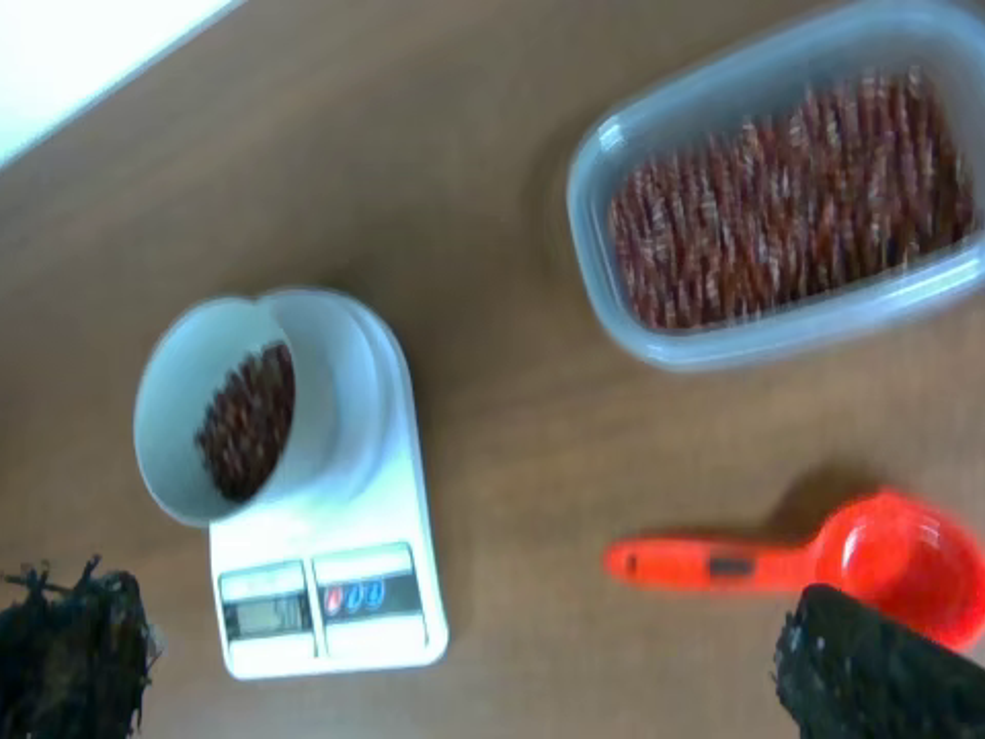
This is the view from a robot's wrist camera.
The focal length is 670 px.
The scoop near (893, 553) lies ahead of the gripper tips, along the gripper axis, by 14.3 cm.
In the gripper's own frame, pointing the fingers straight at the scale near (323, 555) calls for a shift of 8.7 cm left and 18.2 cm down.
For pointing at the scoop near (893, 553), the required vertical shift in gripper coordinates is down.
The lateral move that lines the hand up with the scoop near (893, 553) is 16.9 cm right.
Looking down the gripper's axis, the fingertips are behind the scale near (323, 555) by 22.7 cm.
